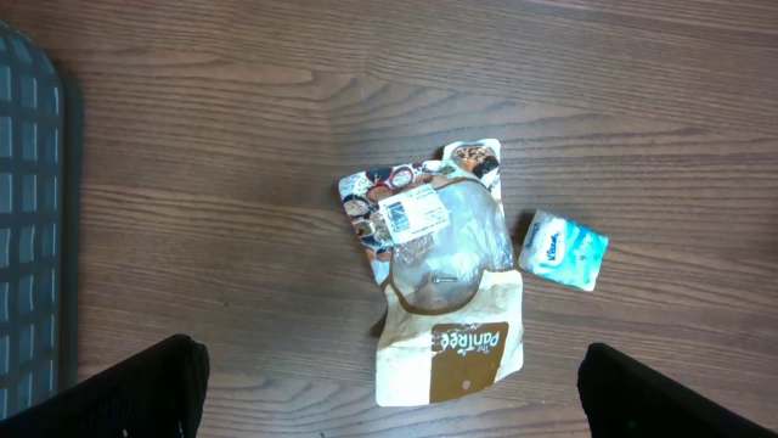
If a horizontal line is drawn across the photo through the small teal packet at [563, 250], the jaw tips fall below it.
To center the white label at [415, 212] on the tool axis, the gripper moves 0.8 inches to the right and 2.4 inches down.
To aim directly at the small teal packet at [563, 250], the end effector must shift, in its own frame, down.
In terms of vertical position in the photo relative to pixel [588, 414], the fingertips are further up.
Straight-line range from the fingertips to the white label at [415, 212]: 8.9 inches.
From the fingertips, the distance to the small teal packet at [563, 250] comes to 11.0 inches.
